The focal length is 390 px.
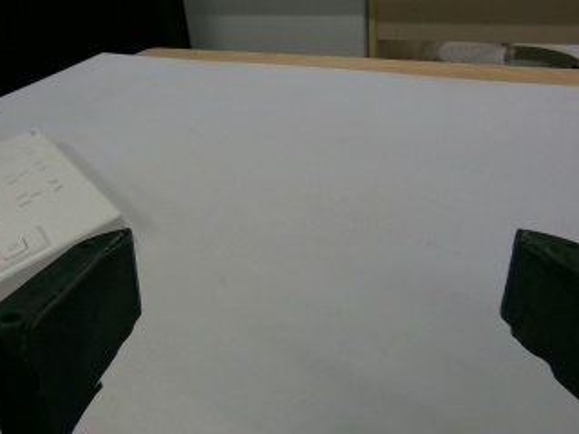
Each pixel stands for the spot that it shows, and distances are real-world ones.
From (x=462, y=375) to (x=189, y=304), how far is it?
0.14m

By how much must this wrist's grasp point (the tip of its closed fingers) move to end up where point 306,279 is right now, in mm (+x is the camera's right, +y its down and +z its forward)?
(2, 25, 100)

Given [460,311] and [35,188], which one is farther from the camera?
[35,188]

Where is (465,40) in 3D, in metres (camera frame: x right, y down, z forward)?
(0.582, -0.582, 1.299)

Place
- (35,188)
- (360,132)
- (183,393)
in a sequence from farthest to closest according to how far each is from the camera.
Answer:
1. (360,132)
2. (35,188)
3. (183,393)

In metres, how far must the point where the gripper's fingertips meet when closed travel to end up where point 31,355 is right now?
0.07

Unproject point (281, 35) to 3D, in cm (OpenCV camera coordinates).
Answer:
(-3.3, -72.3, 155.8)

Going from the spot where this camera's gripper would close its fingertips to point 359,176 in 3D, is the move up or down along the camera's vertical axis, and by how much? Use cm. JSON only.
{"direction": "up", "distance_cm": 3.8}

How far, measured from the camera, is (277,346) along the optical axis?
0.601 ft

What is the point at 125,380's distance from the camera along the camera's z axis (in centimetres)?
17.9

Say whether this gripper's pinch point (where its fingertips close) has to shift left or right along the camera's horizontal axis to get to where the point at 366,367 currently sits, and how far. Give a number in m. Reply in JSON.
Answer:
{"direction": "right", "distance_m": 0.026}

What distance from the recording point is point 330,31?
4.834 ft

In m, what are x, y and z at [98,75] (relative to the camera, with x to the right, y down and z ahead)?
(-0.278, -0.207, 0.565)

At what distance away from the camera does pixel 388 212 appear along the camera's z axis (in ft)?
0.81

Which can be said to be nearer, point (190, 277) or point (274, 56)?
point (190, 277)

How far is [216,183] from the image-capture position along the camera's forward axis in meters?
0.30

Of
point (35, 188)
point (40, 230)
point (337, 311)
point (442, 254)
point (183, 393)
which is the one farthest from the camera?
point (35, 188)

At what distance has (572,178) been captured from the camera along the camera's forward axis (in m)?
0.25

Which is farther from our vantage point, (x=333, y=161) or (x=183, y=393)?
(x=333, y=161)

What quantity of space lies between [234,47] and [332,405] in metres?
1.74

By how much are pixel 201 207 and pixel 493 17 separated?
133.2 cm

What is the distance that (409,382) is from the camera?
0.16 metres

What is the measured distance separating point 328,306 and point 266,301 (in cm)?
3.2

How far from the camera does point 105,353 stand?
76 millimetres

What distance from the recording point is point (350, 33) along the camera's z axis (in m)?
1.45

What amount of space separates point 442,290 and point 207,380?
4.74 inches

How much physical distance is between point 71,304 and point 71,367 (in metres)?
0.01
